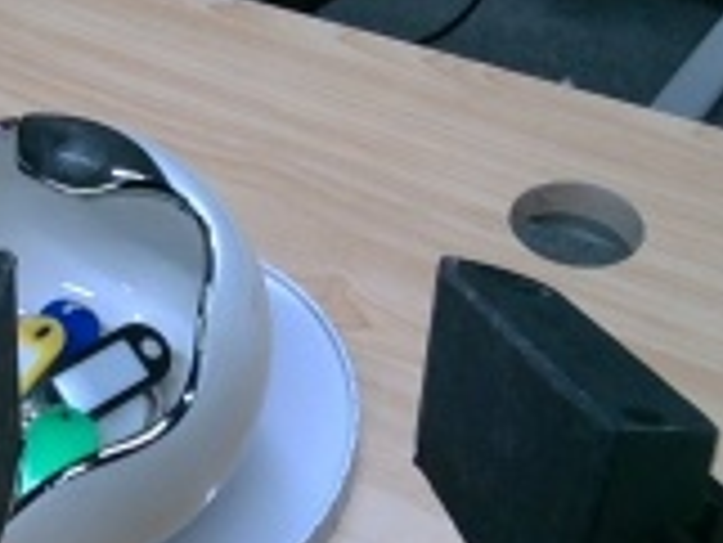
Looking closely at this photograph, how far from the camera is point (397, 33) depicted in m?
1.67

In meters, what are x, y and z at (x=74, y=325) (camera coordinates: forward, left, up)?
(0.304, 0.092, -0.017)

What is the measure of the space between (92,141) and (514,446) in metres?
0.19

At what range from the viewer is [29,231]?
31.2 cm

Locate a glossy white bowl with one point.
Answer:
[136, 415]

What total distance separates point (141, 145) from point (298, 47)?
0.26 meters

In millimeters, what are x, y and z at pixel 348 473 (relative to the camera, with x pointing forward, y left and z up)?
(310, 5, -63)

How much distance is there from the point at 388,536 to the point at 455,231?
5.58 inches

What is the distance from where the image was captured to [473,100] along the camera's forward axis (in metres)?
0.47

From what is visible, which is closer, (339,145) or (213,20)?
(339,145)

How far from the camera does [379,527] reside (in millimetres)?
311

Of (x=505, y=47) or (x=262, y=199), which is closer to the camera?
(x=262, y=199)

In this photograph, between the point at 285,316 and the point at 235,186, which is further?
the point at 235,186

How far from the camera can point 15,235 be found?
0.31 meters

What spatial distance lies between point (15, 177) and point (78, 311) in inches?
1.91

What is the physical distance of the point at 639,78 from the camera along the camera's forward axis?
5.249 feet

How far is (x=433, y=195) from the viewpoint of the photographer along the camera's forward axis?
1.382 feet

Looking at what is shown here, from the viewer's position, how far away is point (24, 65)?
47.9 centimetres
